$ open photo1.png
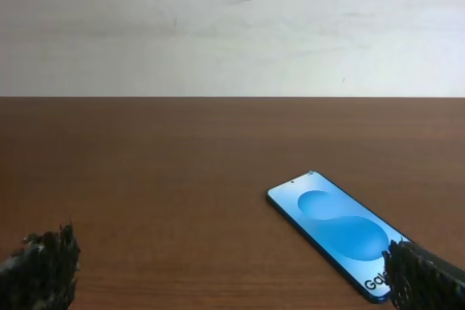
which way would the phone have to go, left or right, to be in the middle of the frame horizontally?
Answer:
Left.
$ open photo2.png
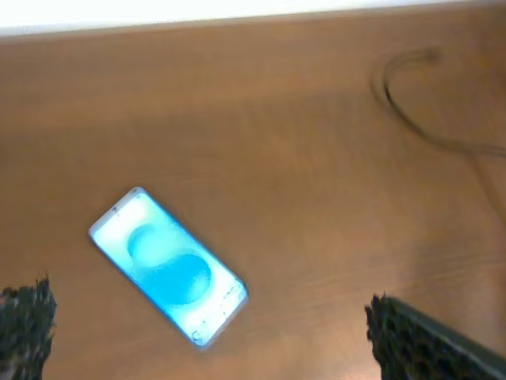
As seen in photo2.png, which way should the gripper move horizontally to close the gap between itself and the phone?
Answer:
Left.
